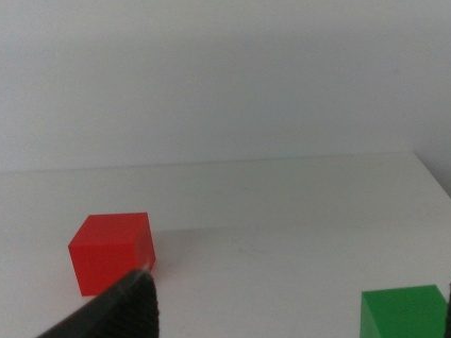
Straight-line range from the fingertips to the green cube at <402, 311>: 19.2 cm.
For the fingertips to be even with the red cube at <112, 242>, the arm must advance 23.8 cm.
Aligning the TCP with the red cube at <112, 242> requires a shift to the left.
